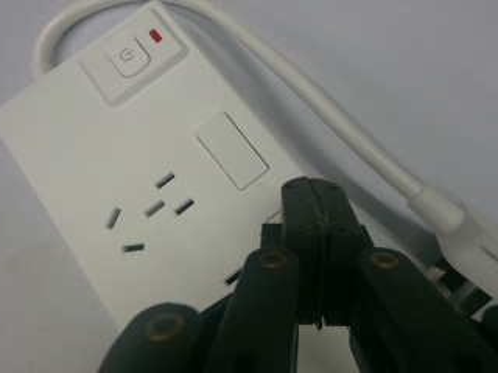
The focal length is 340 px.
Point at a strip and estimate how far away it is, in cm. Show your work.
Location: (97, 156)
Opposite edges: (63, 235), (246, 106)
Apparent span = sqrt((246 - 63)**2 + (235 - 106)**2) = 224 px
Physical span ~ 8.2 cm
Distance = focal length * physical span / apparent span = 340 * 8.2 / 224 = 12.4 cm
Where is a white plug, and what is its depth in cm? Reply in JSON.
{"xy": [495, 260], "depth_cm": 9.9}
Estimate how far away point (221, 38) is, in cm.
16.1
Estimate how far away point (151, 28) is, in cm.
13.5
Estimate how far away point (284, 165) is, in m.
0.120
